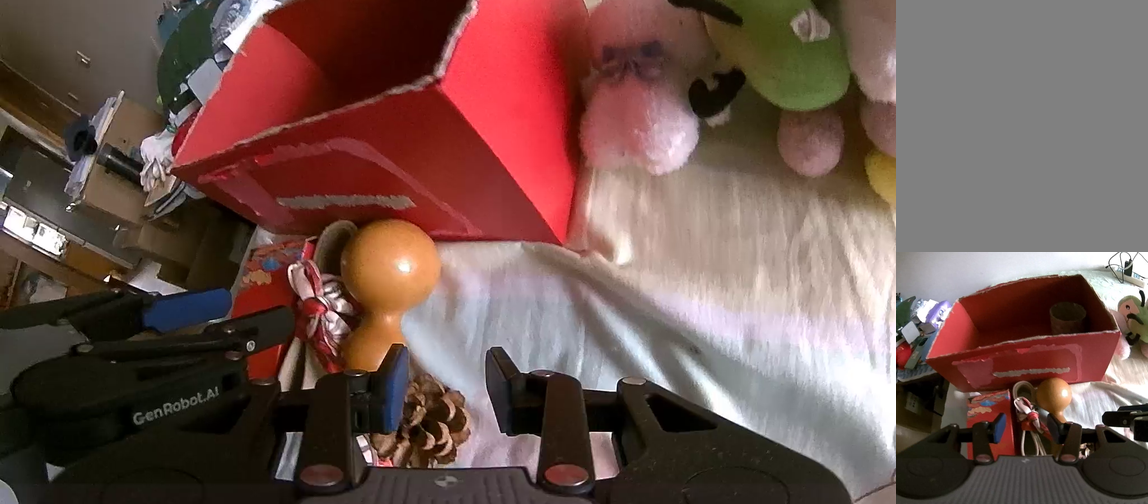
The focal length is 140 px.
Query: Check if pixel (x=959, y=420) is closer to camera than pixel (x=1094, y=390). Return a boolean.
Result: False
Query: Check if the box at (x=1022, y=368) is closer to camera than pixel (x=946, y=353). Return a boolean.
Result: True
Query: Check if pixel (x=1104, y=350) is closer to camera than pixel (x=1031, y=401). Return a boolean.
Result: True
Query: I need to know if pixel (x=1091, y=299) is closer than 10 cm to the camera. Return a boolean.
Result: False
